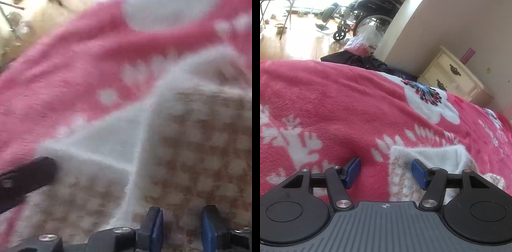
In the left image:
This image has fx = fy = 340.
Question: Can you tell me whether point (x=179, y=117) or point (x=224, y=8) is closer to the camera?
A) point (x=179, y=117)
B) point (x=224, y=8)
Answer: A)

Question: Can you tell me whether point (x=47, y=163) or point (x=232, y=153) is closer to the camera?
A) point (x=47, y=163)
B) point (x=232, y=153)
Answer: B)

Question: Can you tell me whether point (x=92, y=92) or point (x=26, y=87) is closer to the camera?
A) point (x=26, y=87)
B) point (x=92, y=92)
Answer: B)

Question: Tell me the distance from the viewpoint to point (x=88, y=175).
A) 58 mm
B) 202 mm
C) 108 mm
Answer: B)

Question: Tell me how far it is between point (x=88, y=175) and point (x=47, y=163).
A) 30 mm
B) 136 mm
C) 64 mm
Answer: A)

